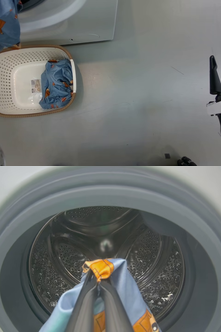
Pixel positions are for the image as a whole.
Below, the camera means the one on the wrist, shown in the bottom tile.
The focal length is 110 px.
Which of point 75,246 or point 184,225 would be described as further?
point 75,246

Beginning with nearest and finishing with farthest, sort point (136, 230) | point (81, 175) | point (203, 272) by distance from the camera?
point (81, 175) → point (203, 272) → point (136, 230)

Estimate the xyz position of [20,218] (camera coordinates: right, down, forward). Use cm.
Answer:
(-9.0, -3.1, 10.4)

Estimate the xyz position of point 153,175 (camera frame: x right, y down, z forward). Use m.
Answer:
(0.036, -0.062, 0.102)

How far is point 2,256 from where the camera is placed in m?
0.115

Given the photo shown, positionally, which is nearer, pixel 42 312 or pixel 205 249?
pixel 205 249

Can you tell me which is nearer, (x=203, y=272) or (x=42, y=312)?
(x=203, y=272)

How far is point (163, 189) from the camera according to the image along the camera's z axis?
0.346ft

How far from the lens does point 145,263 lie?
52.9 centimetres

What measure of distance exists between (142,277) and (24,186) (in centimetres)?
52.8

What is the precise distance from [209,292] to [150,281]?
373mm

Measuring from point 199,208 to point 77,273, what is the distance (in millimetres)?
505

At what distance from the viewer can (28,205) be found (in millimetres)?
103

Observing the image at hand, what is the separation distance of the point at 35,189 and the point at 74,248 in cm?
40.8

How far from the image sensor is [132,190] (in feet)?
0.339

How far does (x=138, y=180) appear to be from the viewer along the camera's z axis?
0.102 m

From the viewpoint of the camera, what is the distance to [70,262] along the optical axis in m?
0.517

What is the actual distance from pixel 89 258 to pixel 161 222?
1.341 feet

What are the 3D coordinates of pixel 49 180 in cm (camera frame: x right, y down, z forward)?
(-5.6, -6.3, 9.9)

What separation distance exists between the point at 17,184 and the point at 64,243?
1.338 ft

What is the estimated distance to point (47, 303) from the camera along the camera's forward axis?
25.8 cm

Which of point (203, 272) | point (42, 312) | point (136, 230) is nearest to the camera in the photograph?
point (203, 272)

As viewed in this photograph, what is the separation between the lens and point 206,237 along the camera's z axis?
0.115m
